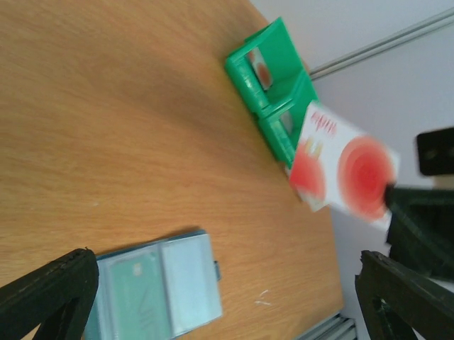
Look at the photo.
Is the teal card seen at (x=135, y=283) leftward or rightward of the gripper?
Going by the photo, left.

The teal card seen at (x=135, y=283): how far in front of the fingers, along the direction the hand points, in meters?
0.113 meters ahead.

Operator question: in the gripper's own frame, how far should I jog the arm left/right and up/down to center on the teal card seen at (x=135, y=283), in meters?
Move 0.086 meters left and 0.139 meters down.

